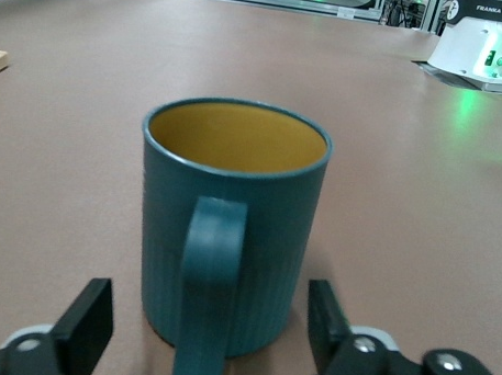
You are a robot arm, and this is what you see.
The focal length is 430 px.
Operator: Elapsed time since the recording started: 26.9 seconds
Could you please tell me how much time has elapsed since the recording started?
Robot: 26.9 seconds have elapsed since the recording started.
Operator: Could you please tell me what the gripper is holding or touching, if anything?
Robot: Nothing that can be seen
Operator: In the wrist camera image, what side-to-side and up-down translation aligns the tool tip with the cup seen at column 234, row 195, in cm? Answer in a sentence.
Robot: The move is 0.9 centimeters to the right and 4.2 centimeters up.
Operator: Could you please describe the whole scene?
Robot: A teal mug with a yellow interior stands on a plain brownish surface, its handle facing the camera. Two black gripper fingers are visible at the bottom left and right. In the background at the upper right are a white robot base labelled FRANKA with a green light, some cables and metal framing.
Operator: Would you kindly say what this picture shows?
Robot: The picture shows a teal mug with a yellow inside on a brownish surface, seen between two black gripper fingers.
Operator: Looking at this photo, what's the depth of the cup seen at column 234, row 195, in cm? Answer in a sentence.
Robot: I'd estimate 14.5 centimeters.
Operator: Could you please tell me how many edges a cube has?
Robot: Twelve edges
